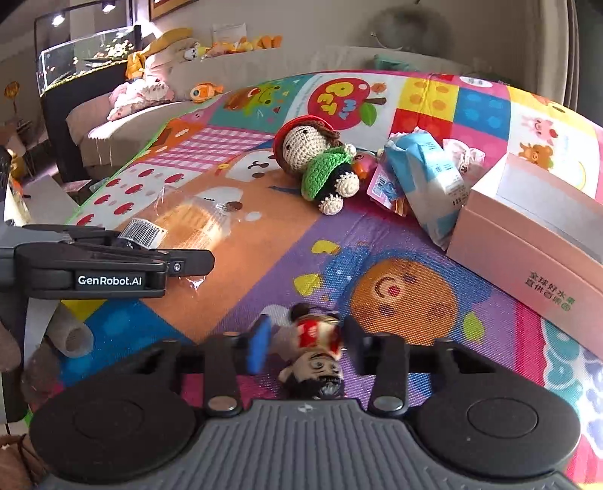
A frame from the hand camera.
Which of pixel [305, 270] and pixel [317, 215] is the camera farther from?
Pixel [317, 215] is more distant.

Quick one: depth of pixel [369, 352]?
9.3 cm from the camera.

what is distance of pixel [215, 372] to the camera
I'd say 6.8 cm.

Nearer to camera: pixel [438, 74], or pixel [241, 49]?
Pixel [438, 74].

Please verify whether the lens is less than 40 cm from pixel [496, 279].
Yes

